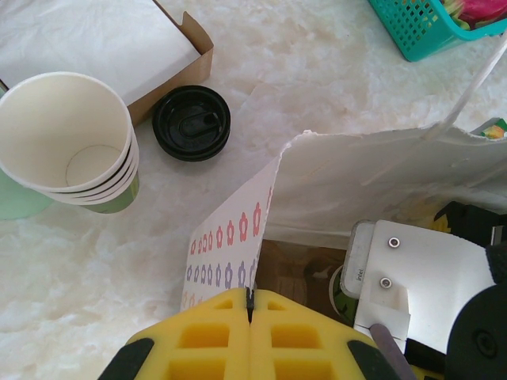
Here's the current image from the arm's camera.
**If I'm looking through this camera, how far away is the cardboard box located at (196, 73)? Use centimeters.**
It's roughly 37.9 centimetres from the lens.

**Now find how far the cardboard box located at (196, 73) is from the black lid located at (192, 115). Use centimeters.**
5.1 centimetres

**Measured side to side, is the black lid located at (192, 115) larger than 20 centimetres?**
No.

